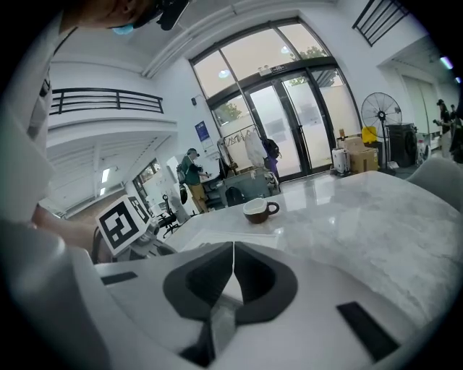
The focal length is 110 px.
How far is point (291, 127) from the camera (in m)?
2.132
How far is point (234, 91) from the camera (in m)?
2.115
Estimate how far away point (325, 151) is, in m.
2.059
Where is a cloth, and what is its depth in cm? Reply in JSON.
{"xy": [256, 153], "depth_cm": 221.9}
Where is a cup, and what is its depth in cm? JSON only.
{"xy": [256, 209], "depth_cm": 37.6}
